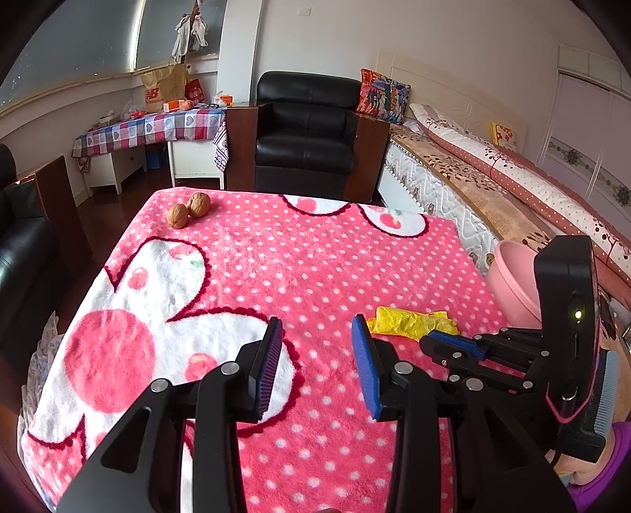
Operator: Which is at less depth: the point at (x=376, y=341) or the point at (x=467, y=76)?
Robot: the point at (x=376, y=341)
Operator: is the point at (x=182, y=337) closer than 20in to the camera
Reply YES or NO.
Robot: YES
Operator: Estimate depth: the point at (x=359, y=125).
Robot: 45.9in
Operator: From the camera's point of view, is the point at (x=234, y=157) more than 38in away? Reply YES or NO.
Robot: YES
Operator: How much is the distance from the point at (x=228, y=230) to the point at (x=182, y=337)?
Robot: 6.5in
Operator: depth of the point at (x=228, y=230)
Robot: 12.0in
